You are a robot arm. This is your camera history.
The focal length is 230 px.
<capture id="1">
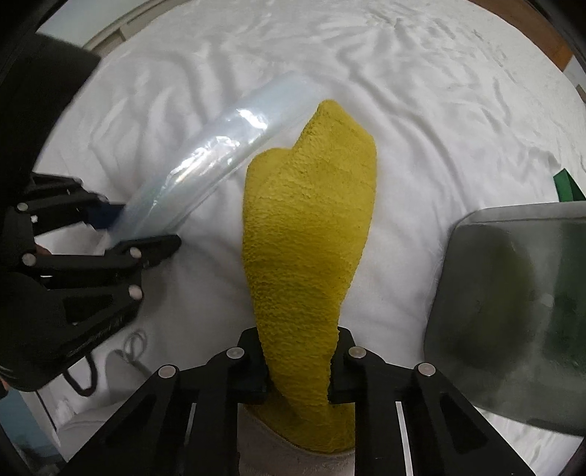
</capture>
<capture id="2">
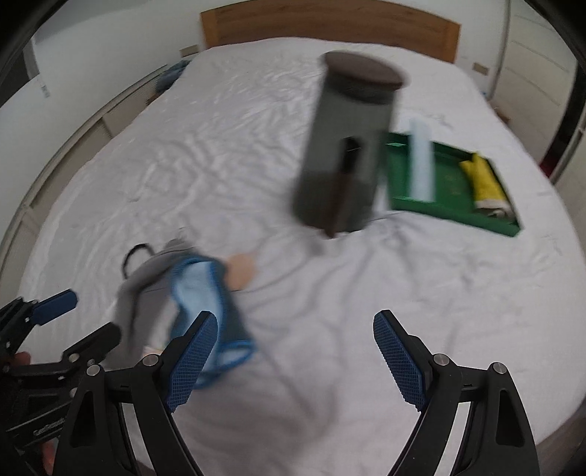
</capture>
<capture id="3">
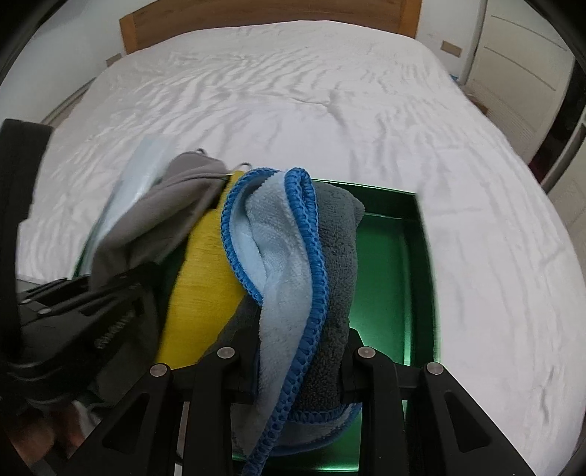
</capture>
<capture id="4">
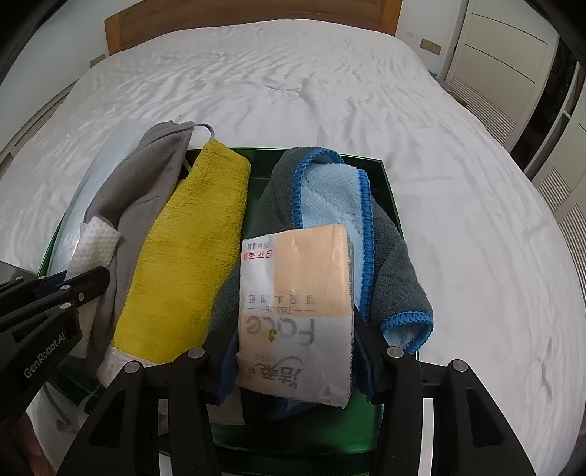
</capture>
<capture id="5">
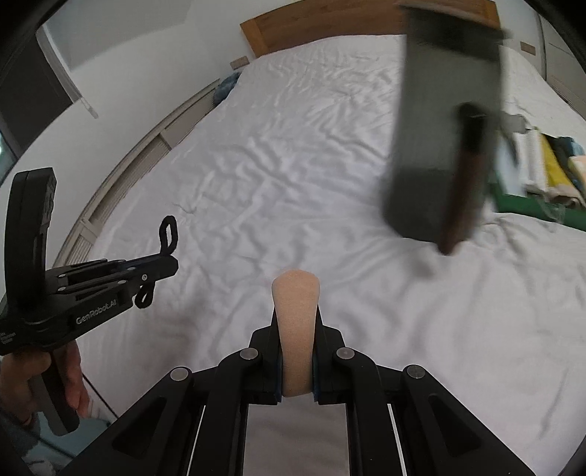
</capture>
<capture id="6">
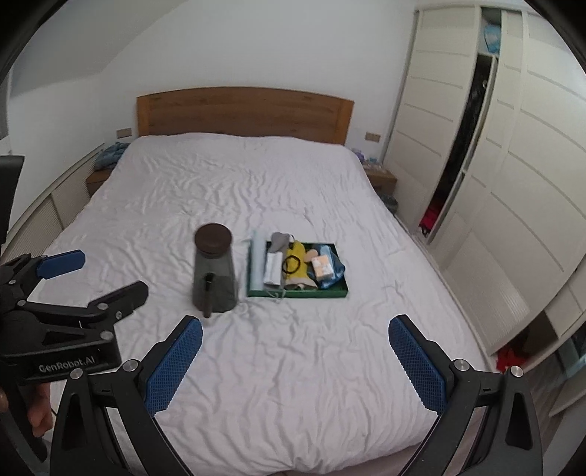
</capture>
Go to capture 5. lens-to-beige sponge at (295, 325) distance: 90mm
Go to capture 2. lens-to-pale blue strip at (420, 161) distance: 369mm
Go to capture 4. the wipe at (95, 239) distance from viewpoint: 117mm
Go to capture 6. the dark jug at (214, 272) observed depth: 481mm
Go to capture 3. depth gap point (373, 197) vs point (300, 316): 95mm
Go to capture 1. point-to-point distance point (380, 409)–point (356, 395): 17mm
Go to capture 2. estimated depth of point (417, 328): 228mm
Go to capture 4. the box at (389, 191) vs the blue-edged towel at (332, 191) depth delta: 28mm
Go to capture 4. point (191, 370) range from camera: 62mm
